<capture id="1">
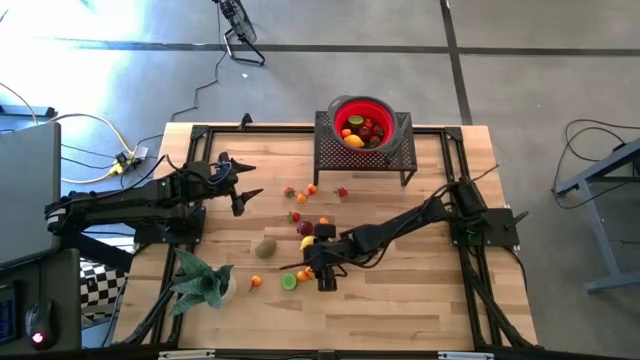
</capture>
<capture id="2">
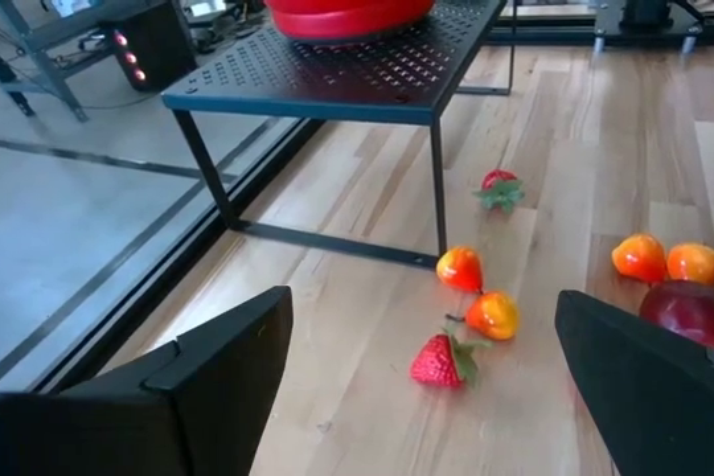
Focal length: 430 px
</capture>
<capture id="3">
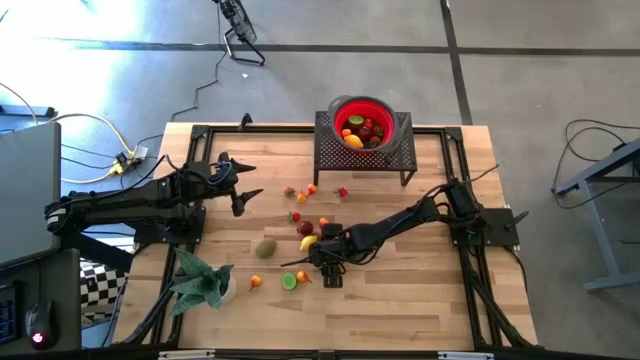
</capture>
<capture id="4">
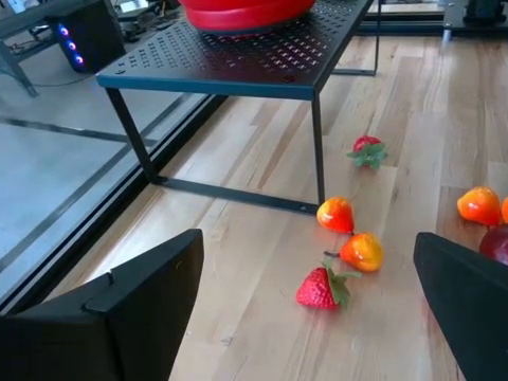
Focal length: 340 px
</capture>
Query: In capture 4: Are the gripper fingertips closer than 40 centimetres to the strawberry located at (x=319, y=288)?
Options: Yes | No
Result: Yes
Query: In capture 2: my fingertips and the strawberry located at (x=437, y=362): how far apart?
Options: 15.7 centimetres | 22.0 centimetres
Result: 15.7 centimetres
